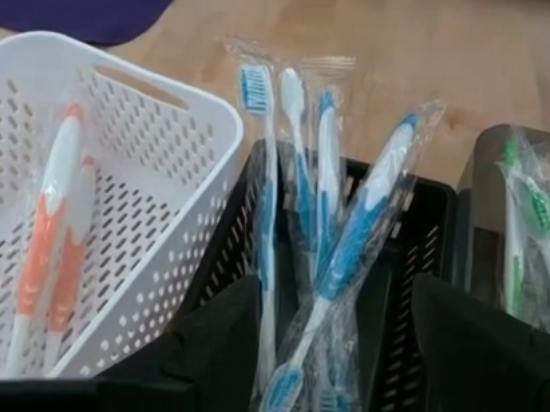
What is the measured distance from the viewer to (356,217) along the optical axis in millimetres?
215

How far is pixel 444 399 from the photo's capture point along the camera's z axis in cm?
8.6

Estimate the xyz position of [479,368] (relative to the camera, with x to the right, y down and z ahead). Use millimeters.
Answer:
(35, 28, 72)

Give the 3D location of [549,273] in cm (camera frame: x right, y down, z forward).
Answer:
(12.7, 3.1, 19.3)

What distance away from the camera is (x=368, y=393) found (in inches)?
8.48

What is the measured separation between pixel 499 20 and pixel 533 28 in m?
0.03

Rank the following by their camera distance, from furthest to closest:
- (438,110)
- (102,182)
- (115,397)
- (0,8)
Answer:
(0,8) > (438,110) > (102,182) > (115,397)

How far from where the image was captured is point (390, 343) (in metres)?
0.23

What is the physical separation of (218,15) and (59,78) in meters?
0.20

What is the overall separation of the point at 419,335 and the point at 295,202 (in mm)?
137

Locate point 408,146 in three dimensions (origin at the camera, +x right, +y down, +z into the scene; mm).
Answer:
(73, -32, 233)

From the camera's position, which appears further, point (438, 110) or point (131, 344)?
point (438, 110)

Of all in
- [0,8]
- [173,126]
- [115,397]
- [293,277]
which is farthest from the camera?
[0,8]

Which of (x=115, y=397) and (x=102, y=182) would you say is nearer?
(x=115, y=397)

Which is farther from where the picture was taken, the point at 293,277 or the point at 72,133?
the point at 72,133

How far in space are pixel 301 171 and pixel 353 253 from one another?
0.175 feet

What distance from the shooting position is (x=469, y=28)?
40.8 centimetres

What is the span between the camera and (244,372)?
8.4 centimetres

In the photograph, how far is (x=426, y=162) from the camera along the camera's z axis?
0.31m

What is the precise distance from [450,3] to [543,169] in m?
0.30

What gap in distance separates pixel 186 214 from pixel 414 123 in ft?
0.45

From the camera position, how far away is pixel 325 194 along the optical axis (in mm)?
224

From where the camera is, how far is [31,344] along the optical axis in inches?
8.80
